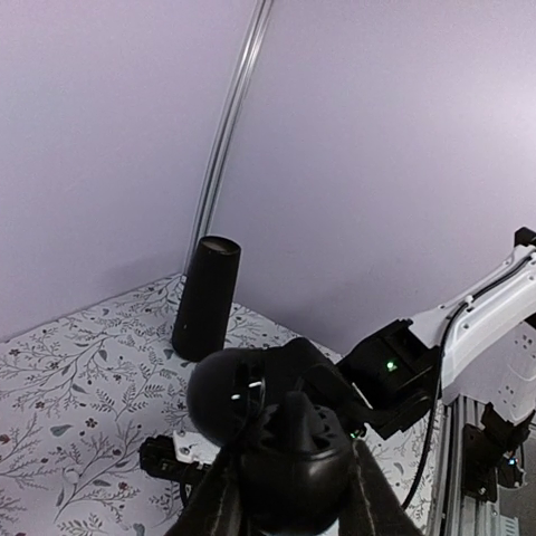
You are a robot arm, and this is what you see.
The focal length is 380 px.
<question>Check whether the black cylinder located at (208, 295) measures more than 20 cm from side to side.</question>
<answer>no</answer>
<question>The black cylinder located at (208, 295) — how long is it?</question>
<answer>Looks like 22.2 cm.</answer>
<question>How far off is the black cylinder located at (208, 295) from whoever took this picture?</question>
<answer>The camera is 60.3 cm from the black cylinder located at (208, 295).</answer>
